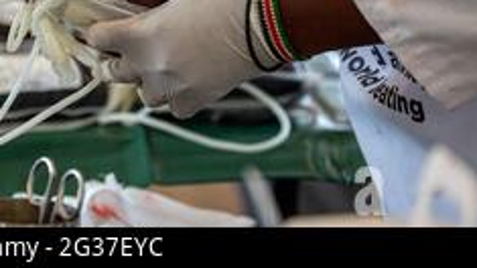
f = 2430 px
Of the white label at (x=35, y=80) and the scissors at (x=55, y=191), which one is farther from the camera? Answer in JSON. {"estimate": "white label"}
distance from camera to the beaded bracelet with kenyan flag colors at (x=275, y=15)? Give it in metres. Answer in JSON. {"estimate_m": 1.89}
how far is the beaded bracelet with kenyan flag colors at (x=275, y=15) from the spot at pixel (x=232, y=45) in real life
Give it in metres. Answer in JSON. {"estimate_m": 0.04}
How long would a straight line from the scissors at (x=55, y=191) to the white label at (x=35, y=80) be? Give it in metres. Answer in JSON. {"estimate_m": 0.32}
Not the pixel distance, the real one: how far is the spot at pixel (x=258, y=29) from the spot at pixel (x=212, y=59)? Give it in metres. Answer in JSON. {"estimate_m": 0.05}
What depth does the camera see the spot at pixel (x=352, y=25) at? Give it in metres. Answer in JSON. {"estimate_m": 1.89}
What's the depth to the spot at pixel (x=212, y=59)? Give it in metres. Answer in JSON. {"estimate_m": 1.91}
